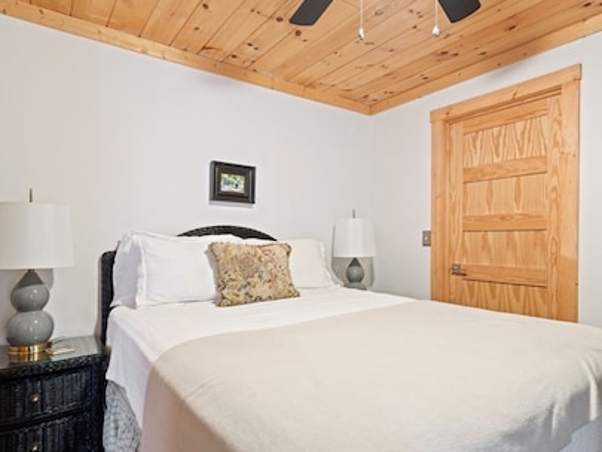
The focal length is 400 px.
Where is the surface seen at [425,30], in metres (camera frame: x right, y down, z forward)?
(0.75, -1.14, 2.40)

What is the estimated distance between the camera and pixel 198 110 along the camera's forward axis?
2832 millimetres

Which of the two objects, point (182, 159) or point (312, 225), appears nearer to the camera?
point (182, 159)

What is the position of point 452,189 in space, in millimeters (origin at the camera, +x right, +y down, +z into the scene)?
(1176, -274, 3036)

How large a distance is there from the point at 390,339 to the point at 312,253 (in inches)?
57.7

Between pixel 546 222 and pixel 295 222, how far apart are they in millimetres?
1778

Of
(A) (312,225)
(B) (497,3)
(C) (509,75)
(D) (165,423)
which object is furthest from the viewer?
(A) (312,225)

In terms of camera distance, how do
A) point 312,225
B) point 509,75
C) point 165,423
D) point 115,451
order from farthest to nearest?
1. point 312,225
2. point 509,75
3. point 115,451
4. point 165,423

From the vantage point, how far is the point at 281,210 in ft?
10.4

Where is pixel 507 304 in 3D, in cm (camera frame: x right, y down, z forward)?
(141, 53, 261)

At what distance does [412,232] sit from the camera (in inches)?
130

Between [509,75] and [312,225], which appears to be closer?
[509,75]

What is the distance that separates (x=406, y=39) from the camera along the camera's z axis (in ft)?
8.23

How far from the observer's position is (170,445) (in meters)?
1.05

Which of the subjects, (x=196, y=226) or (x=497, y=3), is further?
(x=196, y=226)

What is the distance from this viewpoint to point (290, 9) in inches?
88.3

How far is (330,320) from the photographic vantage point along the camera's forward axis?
171 cm

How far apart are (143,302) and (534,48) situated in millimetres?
2766

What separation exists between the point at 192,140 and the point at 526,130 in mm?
2212

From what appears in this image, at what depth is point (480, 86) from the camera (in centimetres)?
284

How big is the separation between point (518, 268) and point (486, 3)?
5.18ft

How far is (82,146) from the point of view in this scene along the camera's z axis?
2.42m

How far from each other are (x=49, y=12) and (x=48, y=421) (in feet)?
6.89
